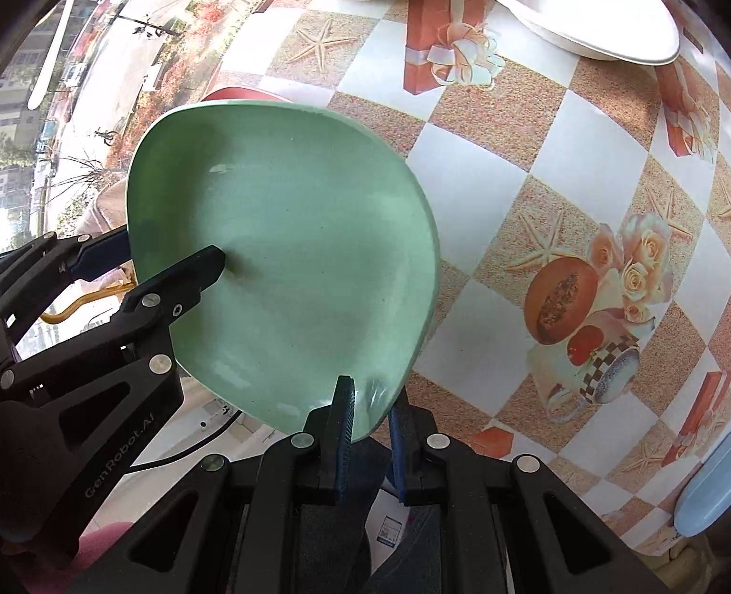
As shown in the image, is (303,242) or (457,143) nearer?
(303,242)

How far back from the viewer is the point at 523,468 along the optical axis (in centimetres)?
5.8

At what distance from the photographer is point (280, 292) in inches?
5.65

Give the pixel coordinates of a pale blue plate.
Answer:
(712, 482)

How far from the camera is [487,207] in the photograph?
229mm

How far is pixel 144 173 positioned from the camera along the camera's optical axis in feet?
0.34

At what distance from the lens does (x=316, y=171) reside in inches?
4.07

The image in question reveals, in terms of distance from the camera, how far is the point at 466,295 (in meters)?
0.25

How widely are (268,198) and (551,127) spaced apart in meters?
0.24

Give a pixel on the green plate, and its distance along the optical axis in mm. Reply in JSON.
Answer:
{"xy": [290, 269], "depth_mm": 136}

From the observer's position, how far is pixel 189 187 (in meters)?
0.12

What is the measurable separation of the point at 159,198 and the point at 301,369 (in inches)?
4.91

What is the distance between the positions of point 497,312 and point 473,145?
152mm

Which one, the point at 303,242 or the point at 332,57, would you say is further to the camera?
the point at 332,57

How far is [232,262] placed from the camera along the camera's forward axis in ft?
0.47

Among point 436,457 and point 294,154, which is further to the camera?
point 294,154

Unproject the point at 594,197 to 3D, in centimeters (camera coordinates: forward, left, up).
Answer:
(18.7, -20.2, 9.0)

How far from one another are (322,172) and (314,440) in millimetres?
92

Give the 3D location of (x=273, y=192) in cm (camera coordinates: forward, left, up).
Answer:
(11.8, 4.0, 4.6)
